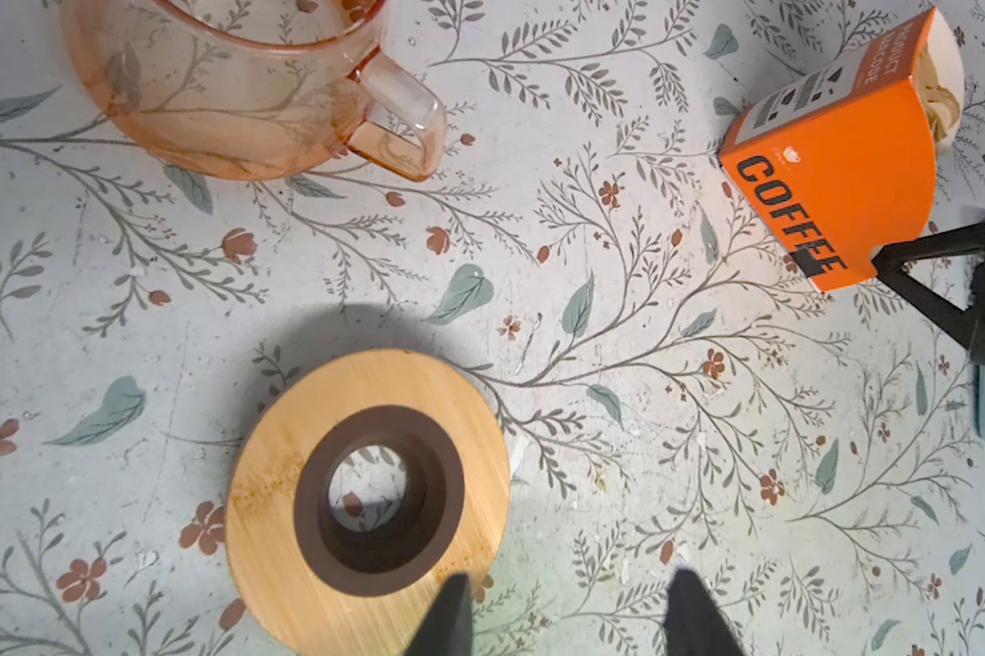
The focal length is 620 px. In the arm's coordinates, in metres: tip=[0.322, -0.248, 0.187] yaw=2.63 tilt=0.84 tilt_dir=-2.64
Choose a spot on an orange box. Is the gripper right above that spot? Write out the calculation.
Orange box: at (829, 154)
Where the gripper would land: (332, 485)
Error right in the picture ≈ 0.220 m
Error up in the picture ≈ 0.143 m
Picture right, in the arm's axes = (cos(yaw), sin(yaw)) = (cos(2.63), sin(2.63)) = (-0.872, 0.490)
Picture up, in the arm's axes = (-sin(yaw), cos(yaw)) = (-0.490, -0.872)
Move = error right * picture right + error up * picture up = 0.220 * (-0.872, 0.490) + 0.143 * (-0.490, -0.872) = (-0.262, -0.017) m
Goal = tip + move = (0.322, -0.248) + (-0.262, -0.017) = (0.060, -0.265) m
Length of the move = sqrt((-0.262)^2 + (-0.017)^2) = 0.263 m
Lined up (within 0.02 m)? 0.263 >= 0.02, so no
